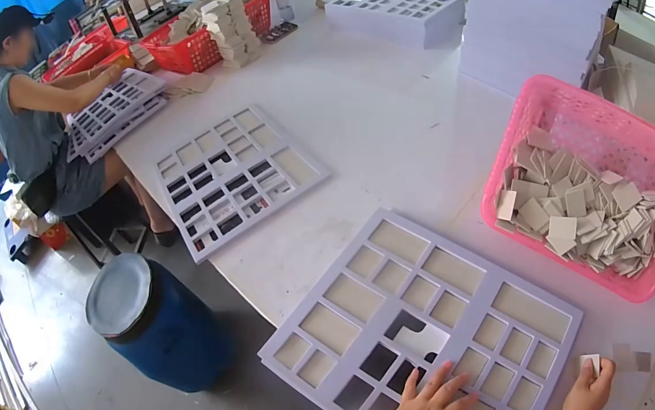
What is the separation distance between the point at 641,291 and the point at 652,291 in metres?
0.026

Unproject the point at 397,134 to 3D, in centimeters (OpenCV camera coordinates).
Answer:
(17.3, -17.6, 86.2)

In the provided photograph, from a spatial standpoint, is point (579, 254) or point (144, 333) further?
point (144, 333)

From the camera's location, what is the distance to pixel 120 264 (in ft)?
3.281

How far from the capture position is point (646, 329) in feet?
1.382

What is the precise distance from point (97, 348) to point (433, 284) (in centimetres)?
195.4

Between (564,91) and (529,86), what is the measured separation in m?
0.069

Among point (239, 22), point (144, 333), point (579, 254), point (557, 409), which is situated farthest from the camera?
point (239, 22)

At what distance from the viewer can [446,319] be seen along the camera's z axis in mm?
519

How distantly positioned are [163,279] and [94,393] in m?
1.217

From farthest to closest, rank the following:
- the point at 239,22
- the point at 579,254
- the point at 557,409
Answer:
the point at 239,22
the point at 579,254
the point at 557,409

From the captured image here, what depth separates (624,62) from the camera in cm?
71.8

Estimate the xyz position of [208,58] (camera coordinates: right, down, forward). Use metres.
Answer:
(-0.482, -0.592, 1.289)

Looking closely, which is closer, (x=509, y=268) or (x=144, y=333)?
(x=509, y=268)

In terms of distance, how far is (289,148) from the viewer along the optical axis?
887mm

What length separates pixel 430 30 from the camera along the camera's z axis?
44.05 inches

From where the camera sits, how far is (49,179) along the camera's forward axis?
3.523ft

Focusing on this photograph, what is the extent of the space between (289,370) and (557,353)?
43.1cm

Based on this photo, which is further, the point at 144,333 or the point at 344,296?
the point at 144,333

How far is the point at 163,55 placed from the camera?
1335mm

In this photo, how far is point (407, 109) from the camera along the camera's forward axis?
36.46 inches

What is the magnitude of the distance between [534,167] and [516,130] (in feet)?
0.255

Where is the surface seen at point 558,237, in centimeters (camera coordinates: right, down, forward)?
(40.8, 5.2, 53.1)
